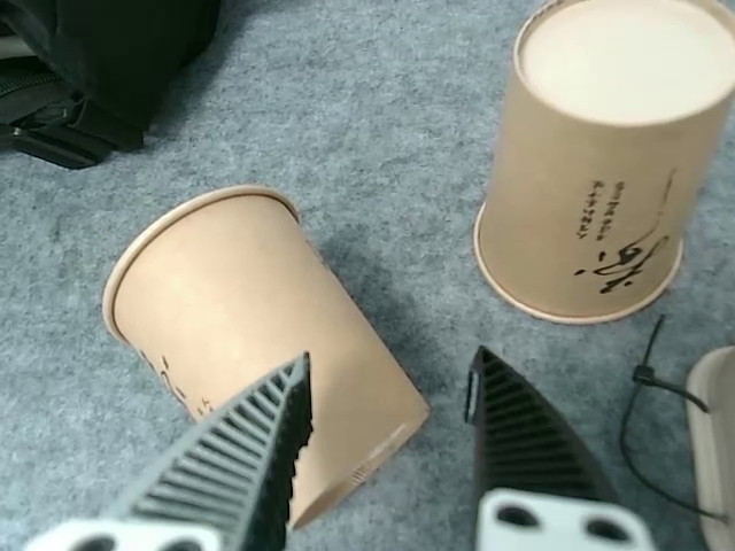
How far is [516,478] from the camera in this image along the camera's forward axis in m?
0.088

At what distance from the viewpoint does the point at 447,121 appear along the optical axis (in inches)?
10.38

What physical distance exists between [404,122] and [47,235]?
0.198 metres

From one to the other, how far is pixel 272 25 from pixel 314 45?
0.036m

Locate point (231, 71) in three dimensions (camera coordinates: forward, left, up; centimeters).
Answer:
(31.1, 8.0, 12.1)

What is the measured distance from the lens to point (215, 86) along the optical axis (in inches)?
12.08

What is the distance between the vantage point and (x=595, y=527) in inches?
2.97

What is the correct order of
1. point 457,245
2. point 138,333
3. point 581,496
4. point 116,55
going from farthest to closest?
1. point 116,55
2. point 457,245
3. point 138,333
4. point 581,496

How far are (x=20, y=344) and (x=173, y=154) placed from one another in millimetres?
123

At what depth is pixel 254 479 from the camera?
0.087 metres

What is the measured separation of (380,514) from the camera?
18.6cm

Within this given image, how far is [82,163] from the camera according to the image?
1.004 feet

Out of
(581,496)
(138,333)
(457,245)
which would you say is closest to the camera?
(581,496)

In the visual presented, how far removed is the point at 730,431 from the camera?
15.9cm

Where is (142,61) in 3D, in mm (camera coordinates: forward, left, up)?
(308, 131, 126)

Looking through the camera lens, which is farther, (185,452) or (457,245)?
(457,245)

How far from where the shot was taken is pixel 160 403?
222 millimetres

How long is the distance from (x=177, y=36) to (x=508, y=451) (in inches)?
12.73

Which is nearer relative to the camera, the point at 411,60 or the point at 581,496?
the point at 581,496

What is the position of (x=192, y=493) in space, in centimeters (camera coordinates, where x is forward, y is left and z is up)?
(8.4, 2.8, -3.5)

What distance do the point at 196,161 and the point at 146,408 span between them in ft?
0.438

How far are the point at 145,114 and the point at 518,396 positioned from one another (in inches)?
11.32

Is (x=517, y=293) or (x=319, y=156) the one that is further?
(x=319, y=156)
